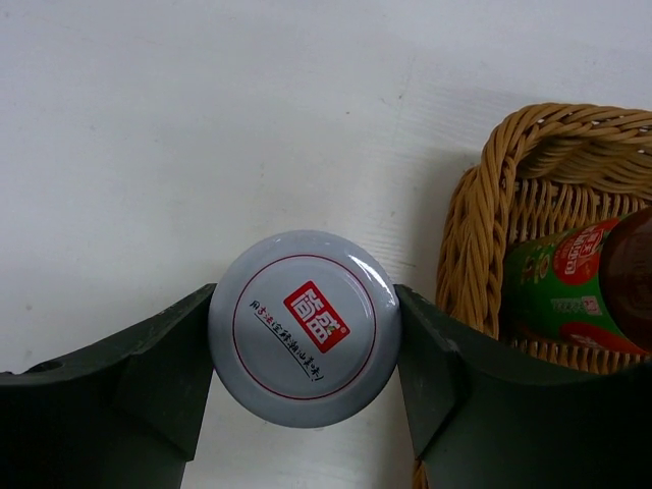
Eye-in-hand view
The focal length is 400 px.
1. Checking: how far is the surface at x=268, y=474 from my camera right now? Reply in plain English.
The z-distance from the camera to the surface at x=268, y=474 is 20.5 cm.
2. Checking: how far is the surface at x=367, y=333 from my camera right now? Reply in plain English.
The z-distance from the camera to the surface at x=367, y=333 is 12.0 cm.
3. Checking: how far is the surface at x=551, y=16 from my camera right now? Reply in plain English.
The z-distance from the camera to the surface at x=551, y=16 is 25.1 cm.
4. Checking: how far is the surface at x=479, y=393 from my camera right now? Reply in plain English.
The z-distance from the camera to the surface at x=479, y=393 is 6.6 cm.
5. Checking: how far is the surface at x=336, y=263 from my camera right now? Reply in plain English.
The z-distance from the camera to the surface at x=336, y=263 is 12.2 cm.
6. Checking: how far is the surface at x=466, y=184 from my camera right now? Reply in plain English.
The z-distance from the camera to the surface at x=466, y=184 is 21.2 cm.
